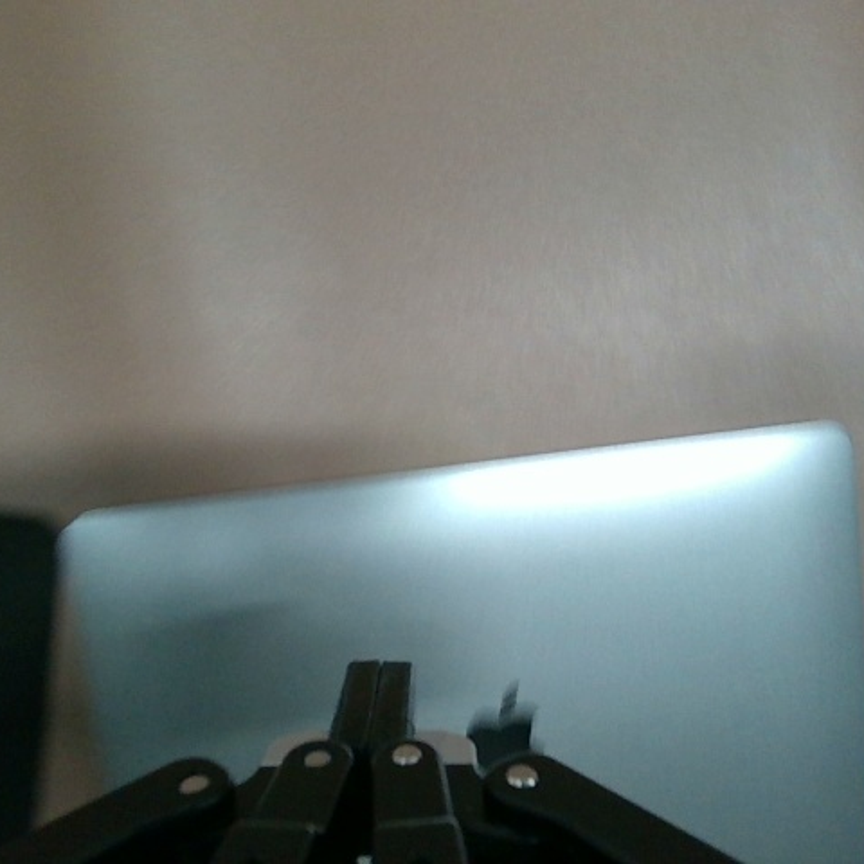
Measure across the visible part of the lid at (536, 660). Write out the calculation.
True size: about 30.7 cm
Edge pixels: (91, 686), (863, 641)
Apparent size = sqrt((863 - 91)^2 + (686 - 641)^2) = 773 px
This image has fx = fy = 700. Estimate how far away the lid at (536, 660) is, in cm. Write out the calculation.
Distance from the camera = focal length * true size / apparent size = 700 * 30.7 / 773 = 27.8 cm
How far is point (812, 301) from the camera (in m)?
0.276
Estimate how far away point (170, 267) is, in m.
0.259
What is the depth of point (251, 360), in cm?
26.3
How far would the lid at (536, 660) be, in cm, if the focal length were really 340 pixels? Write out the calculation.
Distance from the camera = focal length * true size / apparent size = 340 * 30.7 / 773 = 13.5 cm
